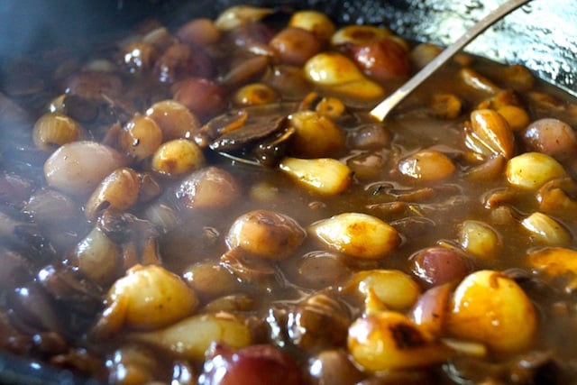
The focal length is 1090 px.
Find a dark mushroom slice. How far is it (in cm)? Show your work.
Location: (251, 133)
Endpoints: (196, 140), (294, 130)
Span in the image = √((294 − 196)² + (140 − 130)²) = 99 px
Physical span ≈ 4.7 cm
Depth = focal length × physical span ÷ span in the image = 1090 × 4.7 ÷ 99 = 51.7 cm
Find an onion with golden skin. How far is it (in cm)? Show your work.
Location: (393, 343)
Endpoints: (348, 335), (453, 353)
Span in the image = √((453 − 348)² + (353 − 335)²) = 107 px
Physical span ≈ 3.9 cm
Depth = focal length × physical span ÷ span in the image = 1090 × 3.9 ÷ 107 = 39.7 cm
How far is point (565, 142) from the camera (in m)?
0.52
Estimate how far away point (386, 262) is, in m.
0.45
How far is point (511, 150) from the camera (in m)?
0.51
